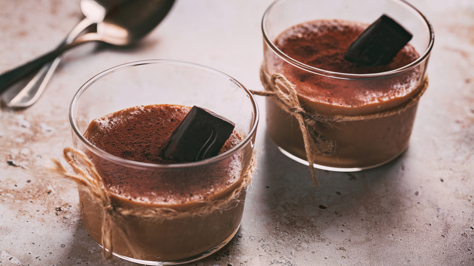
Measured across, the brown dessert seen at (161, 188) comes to 7.8 centimeters.
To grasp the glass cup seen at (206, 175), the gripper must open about 7.9 centimeters.
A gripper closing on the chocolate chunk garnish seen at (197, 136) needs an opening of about 2.2 centimeters.
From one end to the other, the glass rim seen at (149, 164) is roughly 8.1 centimeters.
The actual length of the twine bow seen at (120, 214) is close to 8.0 centimeters.
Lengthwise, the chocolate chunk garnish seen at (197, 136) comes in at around 3.5 centimeters.
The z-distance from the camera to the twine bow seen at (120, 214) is 34.3 centimeters.
